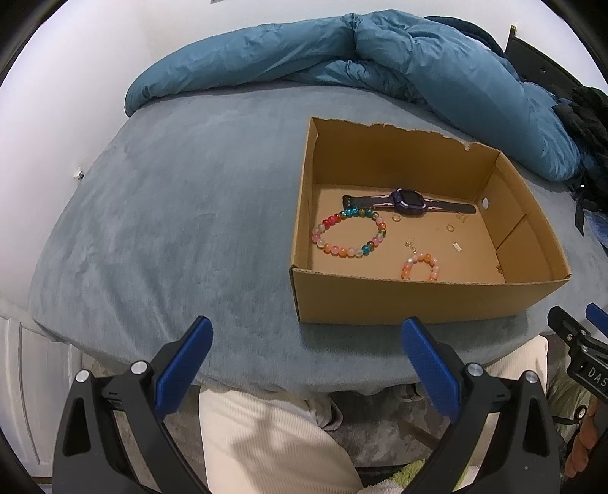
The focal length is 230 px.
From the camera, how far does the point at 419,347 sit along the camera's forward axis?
8.5 centimetres

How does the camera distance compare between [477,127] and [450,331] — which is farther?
[477,127]

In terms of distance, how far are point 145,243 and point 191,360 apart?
0.29m

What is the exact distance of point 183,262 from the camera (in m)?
0.27

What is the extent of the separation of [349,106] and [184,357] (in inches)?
23.49

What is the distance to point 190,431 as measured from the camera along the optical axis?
593 millimetres

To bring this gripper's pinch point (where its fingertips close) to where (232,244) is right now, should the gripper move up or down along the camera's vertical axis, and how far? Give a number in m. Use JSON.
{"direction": "up", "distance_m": 0.050}

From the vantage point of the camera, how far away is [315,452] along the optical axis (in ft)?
0.68

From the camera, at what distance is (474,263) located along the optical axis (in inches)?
10.25

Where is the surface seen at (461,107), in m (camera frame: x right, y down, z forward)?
(0.360, -0.341, 0.359)

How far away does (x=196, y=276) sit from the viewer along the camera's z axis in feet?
0.86

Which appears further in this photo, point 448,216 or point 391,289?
point 448,216

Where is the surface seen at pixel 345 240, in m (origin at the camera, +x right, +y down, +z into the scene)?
(0.050, -0.020, 0.285)

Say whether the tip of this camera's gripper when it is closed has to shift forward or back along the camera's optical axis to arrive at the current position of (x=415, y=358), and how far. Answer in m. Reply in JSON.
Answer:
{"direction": "back", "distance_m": 0.042}

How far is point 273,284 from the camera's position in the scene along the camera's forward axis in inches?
10.07

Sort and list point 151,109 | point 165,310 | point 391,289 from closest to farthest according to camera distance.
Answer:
point 391,289 < point 165,310 < point 151,109

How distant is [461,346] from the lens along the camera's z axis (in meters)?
0.21

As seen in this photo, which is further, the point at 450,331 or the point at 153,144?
the point at 153,144

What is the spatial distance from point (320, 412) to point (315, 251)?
32.0 cm

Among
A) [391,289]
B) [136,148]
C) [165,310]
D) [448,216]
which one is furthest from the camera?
[136,148]

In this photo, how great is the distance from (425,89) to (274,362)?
621 mm

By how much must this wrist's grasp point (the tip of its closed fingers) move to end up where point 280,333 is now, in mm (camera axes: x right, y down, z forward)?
(-24, 44, 98)

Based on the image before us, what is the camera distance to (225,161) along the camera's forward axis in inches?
14.86

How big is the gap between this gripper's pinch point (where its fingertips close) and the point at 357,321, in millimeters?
108

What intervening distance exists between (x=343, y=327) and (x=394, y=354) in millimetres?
62

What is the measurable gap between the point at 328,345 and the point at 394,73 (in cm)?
68.8

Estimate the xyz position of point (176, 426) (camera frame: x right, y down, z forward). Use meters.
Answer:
(-0.477, 0.632, 0.598)
